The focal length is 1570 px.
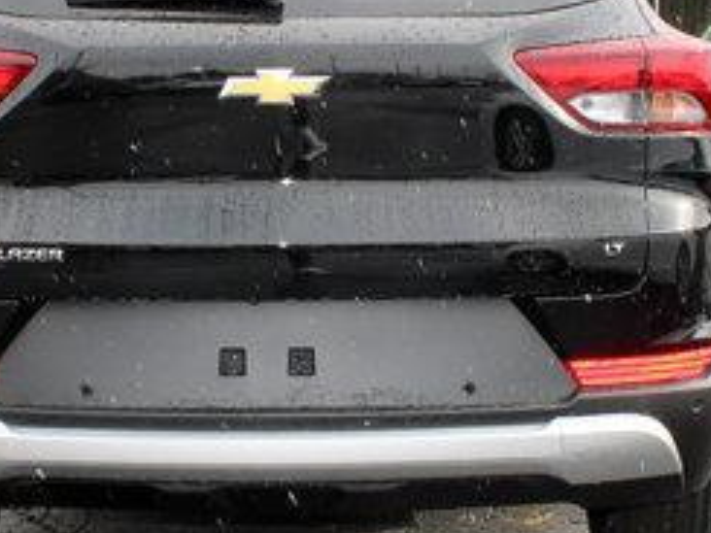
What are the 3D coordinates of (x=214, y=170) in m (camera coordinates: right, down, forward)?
(-0.27, -0.18, 2.96)

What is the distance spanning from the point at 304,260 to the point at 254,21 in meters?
0.49

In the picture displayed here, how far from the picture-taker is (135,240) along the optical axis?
9.59 feet

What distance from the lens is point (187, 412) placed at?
9.63 feet

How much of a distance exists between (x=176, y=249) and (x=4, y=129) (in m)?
0.41

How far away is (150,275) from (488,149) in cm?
68

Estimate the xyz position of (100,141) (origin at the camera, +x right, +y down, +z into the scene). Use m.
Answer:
(-0.48, -0.24, 2.97)

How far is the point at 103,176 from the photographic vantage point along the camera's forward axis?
2965mm

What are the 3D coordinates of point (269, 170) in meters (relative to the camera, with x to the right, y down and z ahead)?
(-0.16, -0.18, 2.96)

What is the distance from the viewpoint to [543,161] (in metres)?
3.00

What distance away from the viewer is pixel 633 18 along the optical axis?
3179mm

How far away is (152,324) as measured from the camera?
9.65 ft

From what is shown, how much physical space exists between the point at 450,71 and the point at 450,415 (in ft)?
2.12

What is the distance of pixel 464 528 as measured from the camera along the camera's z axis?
14.0ft

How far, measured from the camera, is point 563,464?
9.77 feet

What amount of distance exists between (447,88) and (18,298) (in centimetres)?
90

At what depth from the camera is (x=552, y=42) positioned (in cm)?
306

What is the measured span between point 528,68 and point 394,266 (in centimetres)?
47
